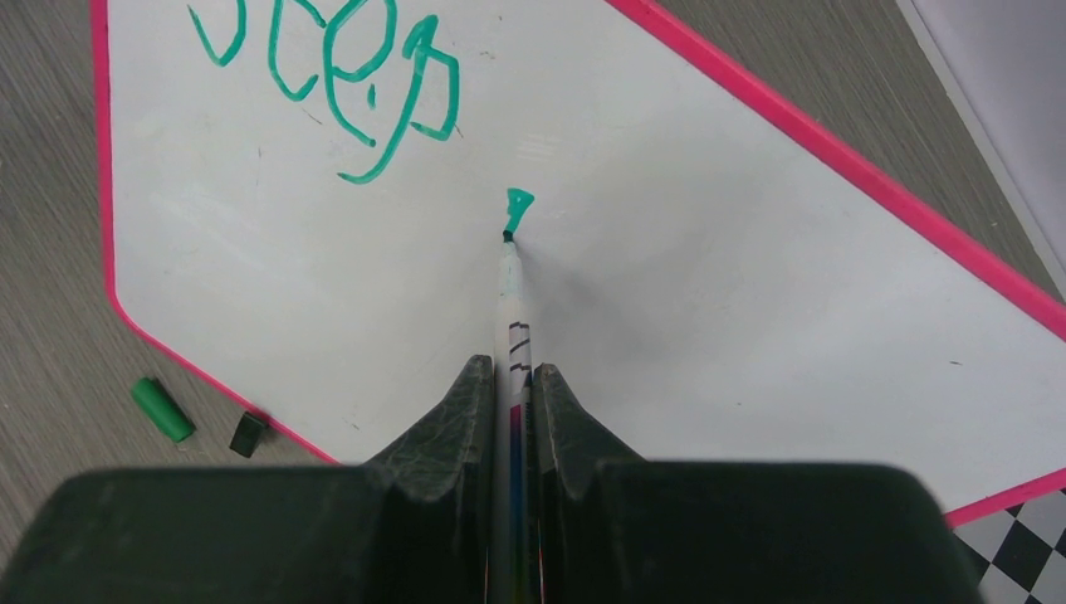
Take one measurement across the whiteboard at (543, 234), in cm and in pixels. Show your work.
True size ~ 33.8 cm
Edge pixels: (103, 200), (1009, 271)
Apparent size = sqrt((1009 - 103)**2 + (271 - 200)**2) = 909 px
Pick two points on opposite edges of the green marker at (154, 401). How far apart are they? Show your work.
True size ~ 4.2 cm
Edge pixels: (138, 381), (184, 438)
Apparent size = sqrt((184 - 138)**2 + (438 - 381)**2) = 73 px
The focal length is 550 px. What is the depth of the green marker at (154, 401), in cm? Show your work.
Distance from the camera = focal length * true size / apparent size = 550 * 4.2 / 73 = 31.6 cm
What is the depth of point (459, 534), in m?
0.07
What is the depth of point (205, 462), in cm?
32.3
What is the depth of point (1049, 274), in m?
0.41
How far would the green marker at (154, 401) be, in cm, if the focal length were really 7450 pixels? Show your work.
Distance from the camera = focal length * true size / apparent size = 7450 * 4.2 / 73 = 428.6 cm
